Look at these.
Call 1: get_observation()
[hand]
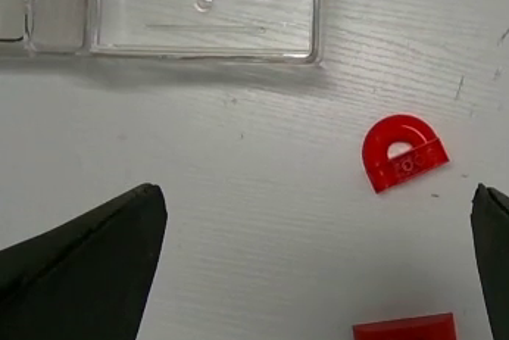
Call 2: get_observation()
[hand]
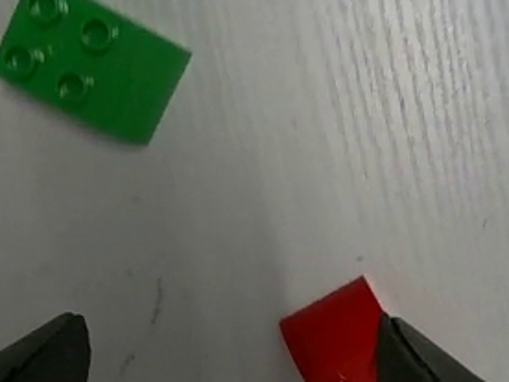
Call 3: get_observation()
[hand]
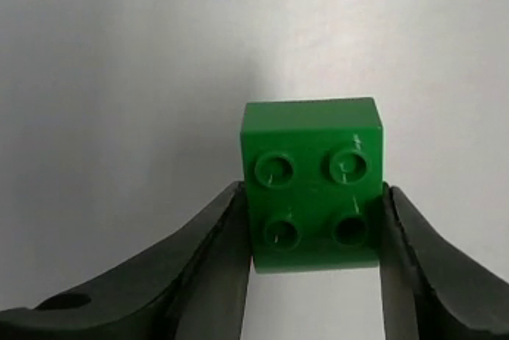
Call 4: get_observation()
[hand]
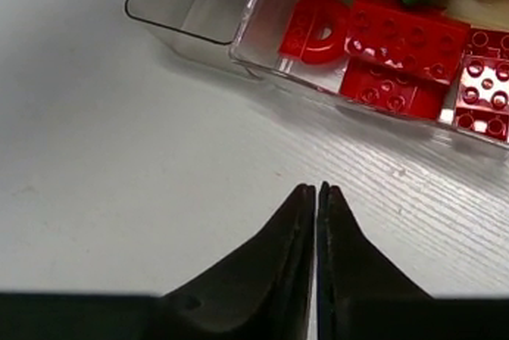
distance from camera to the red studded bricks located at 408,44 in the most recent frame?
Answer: About 0.311 m from the camera.
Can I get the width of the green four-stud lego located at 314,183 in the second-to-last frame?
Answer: I'd estimate 0.032 m.
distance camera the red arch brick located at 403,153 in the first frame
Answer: Estimated at 0.350 m.
